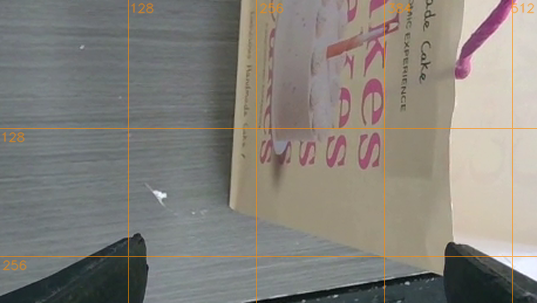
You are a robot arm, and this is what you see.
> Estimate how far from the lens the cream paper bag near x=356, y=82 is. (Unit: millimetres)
260 mm
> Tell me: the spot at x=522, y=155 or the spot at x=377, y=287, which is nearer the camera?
The spot at x=522, y=155
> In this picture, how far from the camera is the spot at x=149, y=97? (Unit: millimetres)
418 mm
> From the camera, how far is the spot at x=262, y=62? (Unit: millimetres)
397 mm
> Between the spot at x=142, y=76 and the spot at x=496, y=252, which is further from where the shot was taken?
The spot at x=142, y=76
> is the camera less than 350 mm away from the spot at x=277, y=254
No
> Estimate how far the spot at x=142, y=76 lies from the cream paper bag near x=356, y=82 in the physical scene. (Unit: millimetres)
215 mm
